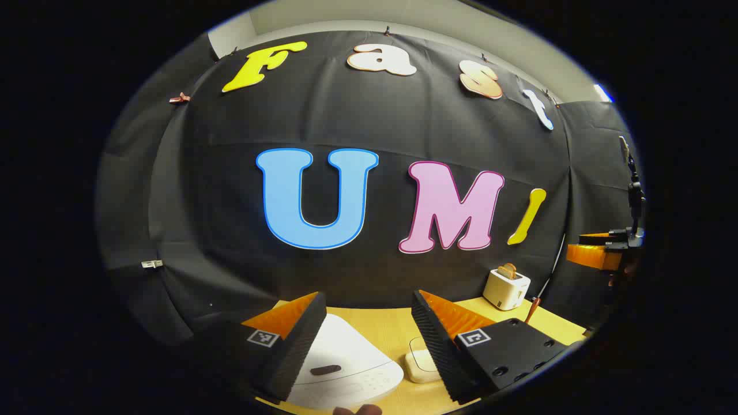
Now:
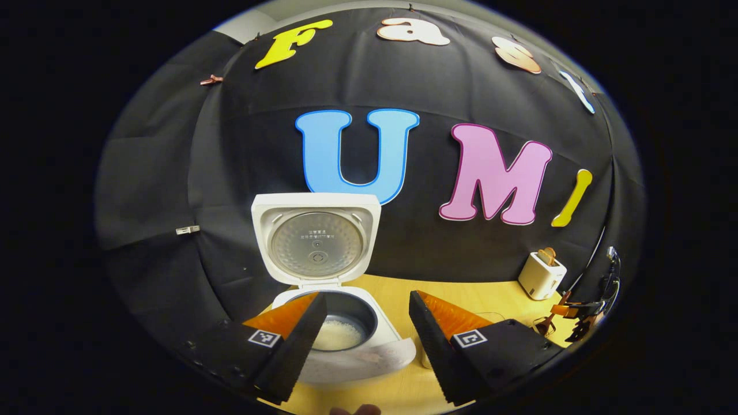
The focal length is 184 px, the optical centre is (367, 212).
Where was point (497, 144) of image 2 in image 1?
[452, 178]
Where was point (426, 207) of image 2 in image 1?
[387, 244]
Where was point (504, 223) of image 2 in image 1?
[461, 250]
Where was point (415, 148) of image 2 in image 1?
[375, 187]
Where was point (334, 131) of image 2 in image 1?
[295, 172]
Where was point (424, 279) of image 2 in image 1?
[389, 306]
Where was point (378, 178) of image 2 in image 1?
[339, 219]
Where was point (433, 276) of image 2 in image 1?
[398, 303]
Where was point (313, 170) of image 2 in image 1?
[273, 211]
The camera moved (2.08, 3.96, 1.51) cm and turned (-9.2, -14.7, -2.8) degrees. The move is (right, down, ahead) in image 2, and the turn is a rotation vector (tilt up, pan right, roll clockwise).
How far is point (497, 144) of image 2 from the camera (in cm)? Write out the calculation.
In image 1: (452, 178)
Lens distortion: too large to triangulate
Estimated depth ≈ 36.4 cm
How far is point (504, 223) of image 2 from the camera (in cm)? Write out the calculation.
In image 1: (461, 250)
Lens distortion: too large to triangulate
Estimated depth ≈ 46.1 cm
